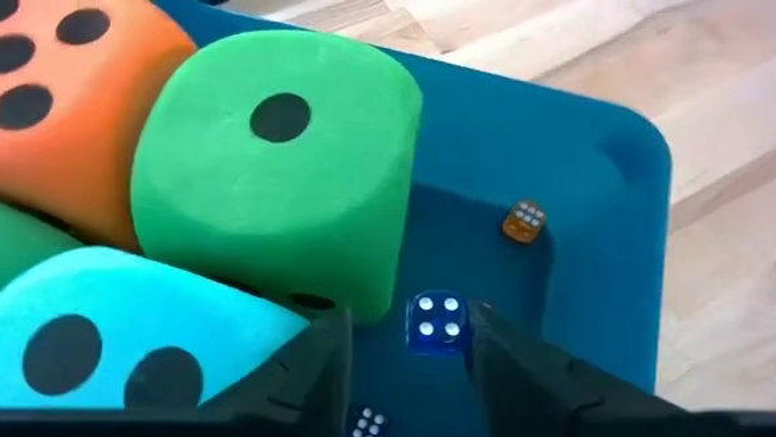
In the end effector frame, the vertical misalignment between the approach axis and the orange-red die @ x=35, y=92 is 0.054 m up.
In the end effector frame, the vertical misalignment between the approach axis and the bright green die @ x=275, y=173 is 0.034 m up.
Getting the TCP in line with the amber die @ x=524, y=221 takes 0.056 m right and 0.001 m up.
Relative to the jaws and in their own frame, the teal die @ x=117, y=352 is 0.067 m left, 0.000 m down and 0.016 m back.
